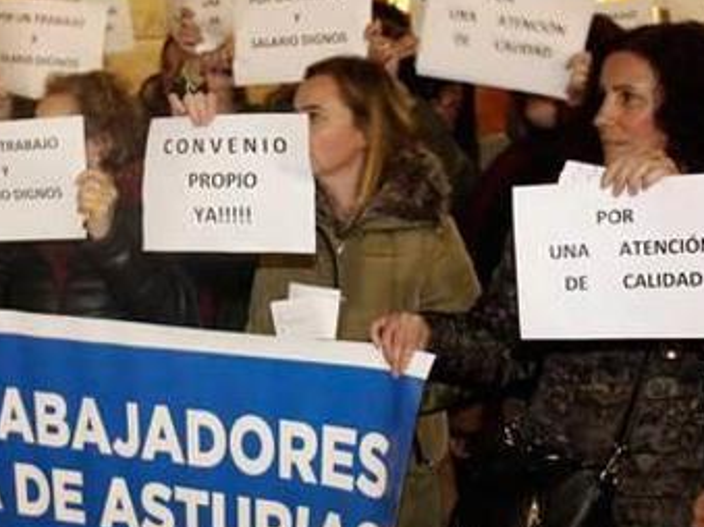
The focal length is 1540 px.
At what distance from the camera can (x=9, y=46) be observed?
14.7 feet

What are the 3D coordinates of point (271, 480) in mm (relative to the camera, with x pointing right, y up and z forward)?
(-146, -394, 2781)

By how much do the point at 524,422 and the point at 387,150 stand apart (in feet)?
2.22

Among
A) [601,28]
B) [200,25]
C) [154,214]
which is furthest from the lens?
[200,25]

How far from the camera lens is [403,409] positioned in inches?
106

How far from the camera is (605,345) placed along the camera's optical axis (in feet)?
9.57

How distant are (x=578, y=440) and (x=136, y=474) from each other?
2.73 feet

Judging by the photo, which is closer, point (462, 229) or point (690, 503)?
point (690, 503)

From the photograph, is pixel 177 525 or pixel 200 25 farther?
pixel 200 25

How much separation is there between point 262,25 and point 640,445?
177cm

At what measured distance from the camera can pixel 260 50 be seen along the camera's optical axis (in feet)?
13.6

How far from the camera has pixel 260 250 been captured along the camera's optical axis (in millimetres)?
3182

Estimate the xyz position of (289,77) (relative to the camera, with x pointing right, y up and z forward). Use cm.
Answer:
(-17, 49, 412)

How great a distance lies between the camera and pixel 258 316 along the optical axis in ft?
11.4

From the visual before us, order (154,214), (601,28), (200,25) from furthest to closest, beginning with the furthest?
1. (200,25)
2. (601,28)
3. (154,214)

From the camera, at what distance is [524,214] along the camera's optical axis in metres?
2.74

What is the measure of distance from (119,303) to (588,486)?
1332 mm

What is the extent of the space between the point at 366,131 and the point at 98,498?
97 centimetres

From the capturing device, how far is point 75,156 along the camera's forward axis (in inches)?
137

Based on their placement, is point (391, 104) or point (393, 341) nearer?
point (393, 341)

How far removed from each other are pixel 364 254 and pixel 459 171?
1.50 meters

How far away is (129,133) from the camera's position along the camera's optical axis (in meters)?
3.81

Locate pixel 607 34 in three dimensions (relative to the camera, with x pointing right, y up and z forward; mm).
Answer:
(678, 612, 4278)
